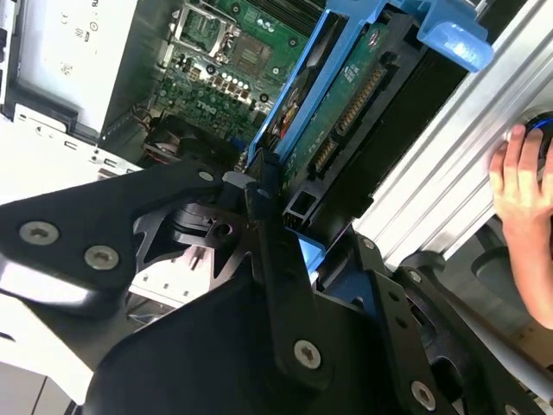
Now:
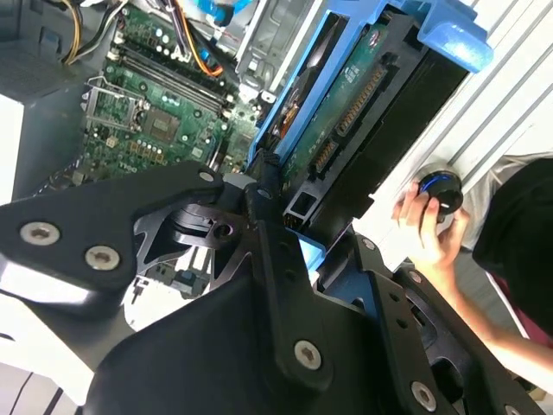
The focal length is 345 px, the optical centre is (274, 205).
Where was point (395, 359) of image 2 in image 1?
on the gripper
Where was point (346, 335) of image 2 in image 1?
on the gripper
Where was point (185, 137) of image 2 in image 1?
[276, 70]
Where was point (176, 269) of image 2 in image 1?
hidden
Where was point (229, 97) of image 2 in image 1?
hidden
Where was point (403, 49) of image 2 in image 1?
moved
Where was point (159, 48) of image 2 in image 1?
out of view
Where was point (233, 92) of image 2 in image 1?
hidden
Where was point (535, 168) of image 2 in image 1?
out of view
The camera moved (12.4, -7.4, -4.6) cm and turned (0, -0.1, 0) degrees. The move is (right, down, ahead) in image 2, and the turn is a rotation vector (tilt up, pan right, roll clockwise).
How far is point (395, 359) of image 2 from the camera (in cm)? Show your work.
Match in image 1: it moves with the camera, so can't triangulate
Estimated depth ~ 7.3 cm
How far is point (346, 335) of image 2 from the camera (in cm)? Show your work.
Match in image 1: it moves with the camera, so can't triangulate
Estimated depth ~ 8.1 cm
